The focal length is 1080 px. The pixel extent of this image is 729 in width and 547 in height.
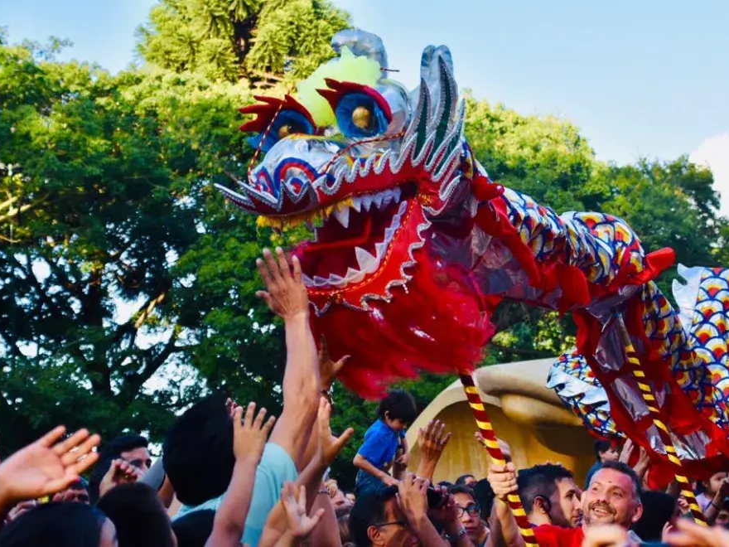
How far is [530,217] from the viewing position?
14.7 feet

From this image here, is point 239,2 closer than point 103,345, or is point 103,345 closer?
point 103,345

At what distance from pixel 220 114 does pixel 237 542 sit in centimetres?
1487

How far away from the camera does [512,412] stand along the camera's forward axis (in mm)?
12041

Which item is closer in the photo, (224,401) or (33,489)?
(33,489)

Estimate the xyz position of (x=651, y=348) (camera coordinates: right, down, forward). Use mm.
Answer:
(1416, 370, 5333)

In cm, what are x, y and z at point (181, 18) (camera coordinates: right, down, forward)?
(-349, -487, 2078)

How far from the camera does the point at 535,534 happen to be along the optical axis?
13.9 feet

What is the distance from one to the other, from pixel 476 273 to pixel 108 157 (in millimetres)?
11882

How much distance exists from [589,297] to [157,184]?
485 inches

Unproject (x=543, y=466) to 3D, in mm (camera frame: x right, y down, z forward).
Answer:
(833, 899, 5052)

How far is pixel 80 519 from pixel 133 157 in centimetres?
1389

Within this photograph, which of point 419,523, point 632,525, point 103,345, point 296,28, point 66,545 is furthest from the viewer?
point 296,28

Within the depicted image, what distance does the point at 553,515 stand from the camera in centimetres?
493

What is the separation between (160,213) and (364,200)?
12877 millimetres

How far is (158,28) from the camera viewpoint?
21.0 metres

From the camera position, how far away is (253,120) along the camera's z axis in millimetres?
4397

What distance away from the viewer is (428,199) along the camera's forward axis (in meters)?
4.03

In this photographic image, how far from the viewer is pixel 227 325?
1446cm

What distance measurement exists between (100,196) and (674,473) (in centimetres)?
1225

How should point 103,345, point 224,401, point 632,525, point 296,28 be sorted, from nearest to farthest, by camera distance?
point 224,401 < point 632,525 < point 103,345 < point 296,28

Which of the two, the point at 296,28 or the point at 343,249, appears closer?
the point at 343,249

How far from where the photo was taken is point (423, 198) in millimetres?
4036
